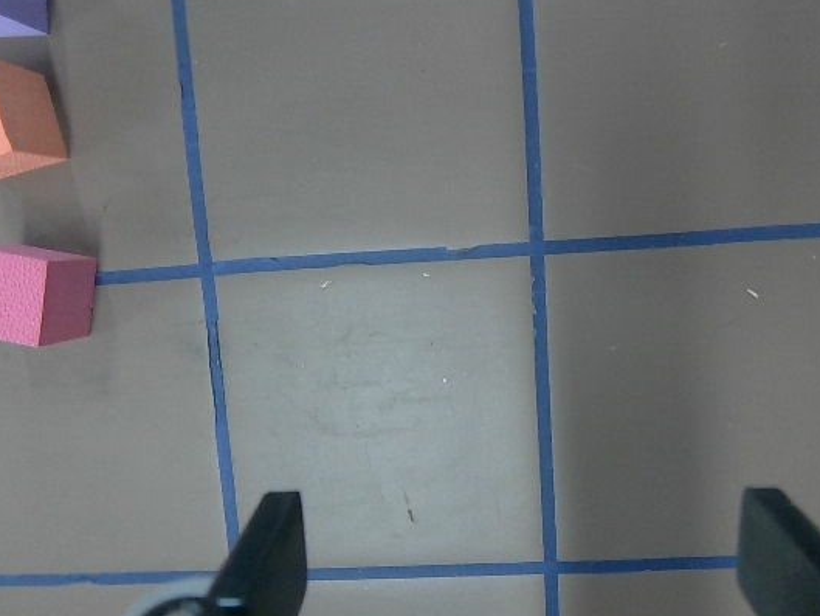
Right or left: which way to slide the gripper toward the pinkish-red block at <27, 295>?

left

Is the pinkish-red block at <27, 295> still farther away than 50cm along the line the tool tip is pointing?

nope

